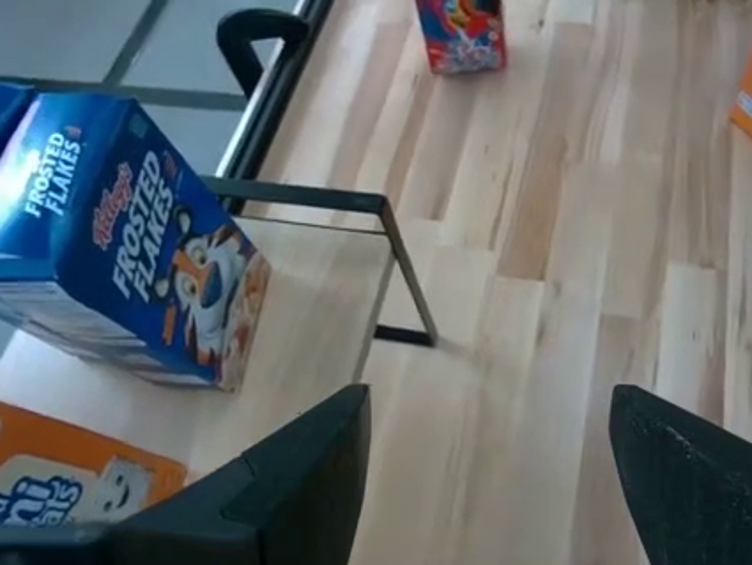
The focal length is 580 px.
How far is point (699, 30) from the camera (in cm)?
53.1
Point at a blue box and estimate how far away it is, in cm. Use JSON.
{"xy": [101, 243], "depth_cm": 18.9}
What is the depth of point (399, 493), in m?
0.392
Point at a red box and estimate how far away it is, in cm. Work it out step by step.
Location: (468, 23)
Edges: (423, 32), (503, 25)
Apparent size = sqrt((503 - 423)**2 + (32 - 25)**2) = 80 px
True size ~ 7.1 cm
Depth = focal length * true size / apparent size = 580 * 7.1 / 80 = 51.5 cm
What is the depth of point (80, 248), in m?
0.181
